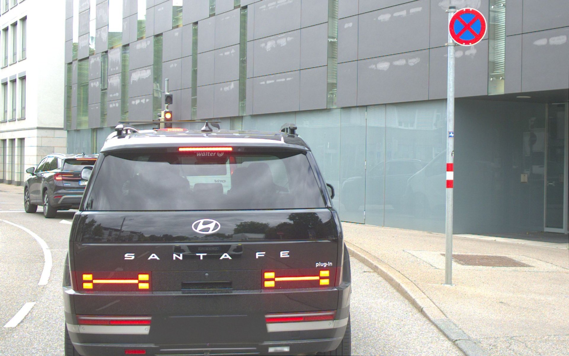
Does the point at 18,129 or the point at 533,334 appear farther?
the point at 18,129

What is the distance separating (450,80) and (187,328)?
50.9ft

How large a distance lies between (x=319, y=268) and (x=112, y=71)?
3870 cm

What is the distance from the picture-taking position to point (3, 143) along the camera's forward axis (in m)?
67.2

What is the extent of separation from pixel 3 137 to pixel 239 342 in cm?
6378

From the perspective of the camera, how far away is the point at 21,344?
8496mm

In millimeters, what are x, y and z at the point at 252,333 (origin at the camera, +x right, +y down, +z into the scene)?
(-184, 953, 6133)

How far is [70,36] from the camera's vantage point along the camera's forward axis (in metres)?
55.6

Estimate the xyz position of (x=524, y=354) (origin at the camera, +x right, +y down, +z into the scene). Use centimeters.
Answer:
(184, 136, 772)

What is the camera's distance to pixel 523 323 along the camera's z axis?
919 centimetres

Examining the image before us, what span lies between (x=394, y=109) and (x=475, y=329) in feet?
47.4

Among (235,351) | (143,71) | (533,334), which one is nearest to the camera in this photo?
(235,351)

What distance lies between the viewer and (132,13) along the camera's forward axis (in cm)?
4057

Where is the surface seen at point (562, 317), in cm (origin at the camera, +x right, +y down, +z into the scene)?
(262, 133, 951)

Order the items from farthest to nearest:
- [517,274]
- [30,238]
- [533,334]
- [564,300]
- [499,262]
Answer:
[30,238] > [499,262] > [517,274] > [564,300] > [533,334]

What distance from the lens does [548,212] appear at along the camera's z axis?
856 inches

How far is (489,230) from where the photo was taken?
21102 mm

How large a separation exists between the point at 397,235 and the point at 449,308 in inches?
372

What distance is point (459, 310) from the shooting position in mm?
9875

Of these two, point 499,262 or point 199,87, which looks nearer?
point 499,262

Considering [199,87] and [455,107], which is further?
[199,87]

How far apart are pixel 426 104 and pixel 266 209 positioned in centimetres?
1625

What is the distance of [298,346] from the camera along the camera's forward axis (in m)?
5.99
